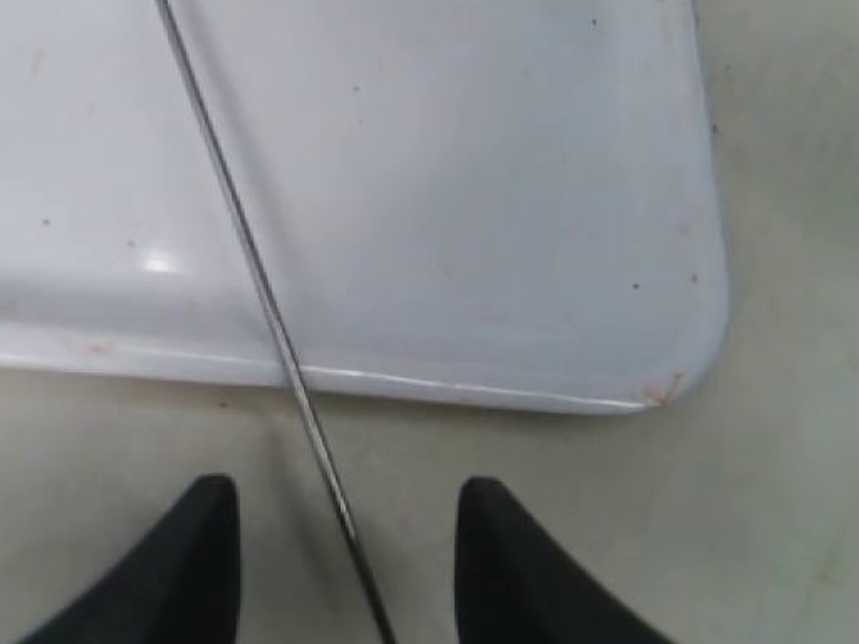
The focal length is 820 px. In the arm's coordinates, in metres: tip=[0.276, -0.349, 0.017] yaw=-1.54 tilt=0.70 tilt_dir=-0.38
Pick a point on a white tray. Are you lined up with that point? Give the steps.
White tray: at (467, 133)
Where the gripper would land if it went straight down: (312, 535)
Error right in the image ≈ 0.034 m
Error up in the image ≈ 0.081 m
Image right, in the arm's axes = (cos(yaw), sin(yaw)) = (cos(-1.54), sin(-1.54)) = (0.031, -1.000)
Image up, in the arm's axes = (-sin(yaw), cos(yaw)) = (1.000, 0.031)
Move = error right × image right + error up × image up = 0.034 × (0.031, -1.000) + 0.081 × (1.000, 0.031) = (0.082, -0.031) m
Goal = tip + move = (0.276, -0.349) + (0.082, -0.031) = (0.358, -0.380) m
Distance to move = √(0.082² + (-0.031)²) = 0.088 m
Lined up (within 0.02 m)? 0.088 ≥ 0.02, so no
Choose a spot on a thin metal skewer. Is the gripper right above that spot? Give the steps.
Thin metal skewer: at (262, 280)
Where the gripper would land if it went straight down: (312, 535)
Error right in the image ≈ -0.010 m
Error up in the image ≈ 0.045 m
Image right, in the arm's axes = (cos(yaw), sin(yaw)) = (cos(-1.54), sin(-1.54)) = (0.031, -1.000)
Image up, in the arm's axes = (-sin(yaw), cos(yaw)) = (1.000, 0.031)
Move = error right × image right + error up × image up = -0.010 × (0.031, -1.000) + 0.045 × (1.000, 0.031) = (0.045, 0.011) m
Goal = tip + move = (0.276, -0.349) + (0.045, 0.011) = (0.321, -0.338) m
Distance to move = √(0.045² + 0.011²) = 0.046 m
Lined up (within 0.02 m)? 0.046 ≥ 0.02, so no
